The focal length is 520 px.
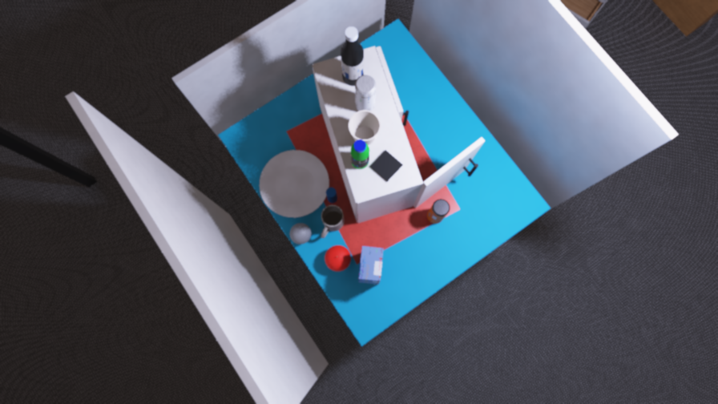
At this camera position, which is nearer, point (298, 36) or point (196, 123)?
point (298, 36)

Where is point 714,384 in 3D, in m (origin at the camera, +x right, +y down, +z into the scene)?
(1.624, 0.833, 2.378)

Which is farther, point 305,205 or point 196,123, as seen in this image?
point 196,123

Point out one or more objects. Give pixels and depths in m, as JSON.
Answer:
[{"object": "box", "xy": [370, 264], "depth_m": 1.496}, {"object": "ball", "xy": [300, 233], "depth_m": 1.604}, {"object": "can", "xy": [365, 93], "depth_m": 1.314}]

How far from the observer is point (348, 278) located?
64.52 inches

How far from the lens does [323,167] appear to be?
1.70 m

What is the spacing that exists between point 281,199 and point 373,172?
0.41m

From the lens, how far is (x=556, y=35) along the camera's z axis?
1.27m

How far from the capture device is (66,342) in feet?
7.99

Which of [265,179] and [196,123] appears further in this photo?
[196,123]

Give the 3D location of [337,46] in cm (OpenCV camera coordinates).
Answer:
(-7.9, -58.1, 194.0)

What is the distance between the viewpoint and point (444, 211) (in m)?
1.55

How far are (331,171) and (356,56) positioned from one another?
49.0cm

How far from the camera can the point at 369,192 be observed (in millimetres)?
1393

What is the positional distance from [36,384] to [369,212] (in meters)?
1.91

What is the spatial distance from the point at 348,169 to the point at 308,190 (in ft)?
1.06

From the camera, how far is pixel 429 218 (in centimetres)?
165.3

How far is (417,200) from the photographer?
158.8 cm
